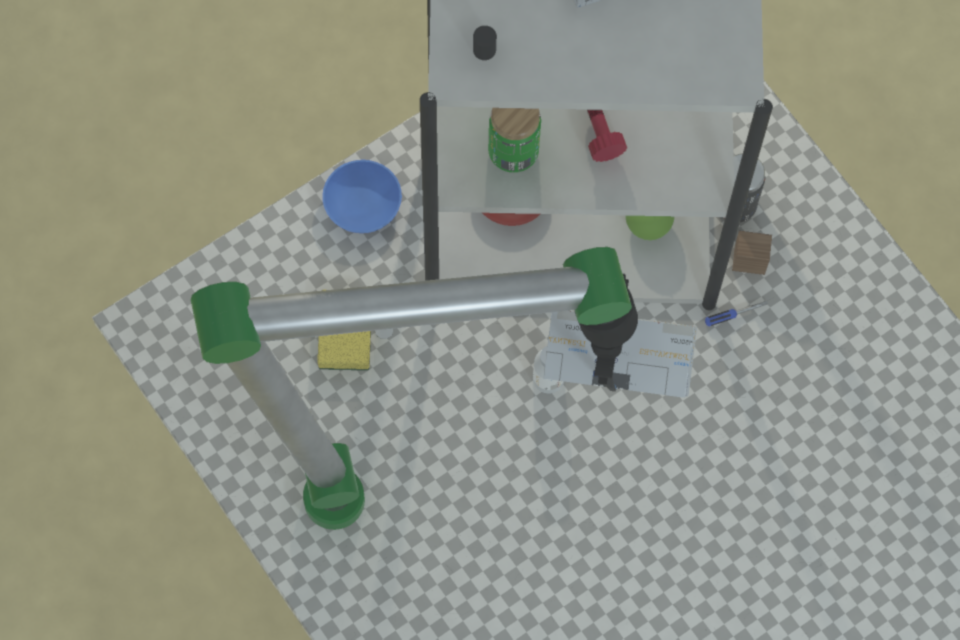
what depth is the screwdriver @ [730, 314] at
Answer in centimeters. Reply in plain English.
Answer: It's roughly 343 centimetres from the lens.
How far is the jar @ [514, 138] from where the picture was taken? Answer in centimeters. Reply in plain English.
Answer: Roughly 305 centimetres from the viewpoint.
In terms of distance from the camera, by what margin does the bowl @ [362, 196] exceed the cylinder @ [484, 42]? Answer in centimeters. Reply in plain English.
Answer: Depth difference is 68 centimetres.
How much distance separates the camera from the spot at pixel [631, 382]? Answer in centimeters. Reply in plain English.
Answer: About 300 centimetres.
How far from the camera would you say the spot at pixel [219, 435] is? Answer in centimeters. Reply in plain English.
Answer: Maybe 337 centimetres.
the depth at the spot at pixel [844, 353]? Answer in centimeters. Reply in plain English.
Answer: Around 342 centimetres.
Is the spot at pixel [217, 284] nearer to the point the photo was taken from than the spot at pixel [329, 496]? True or false?
Answer: true
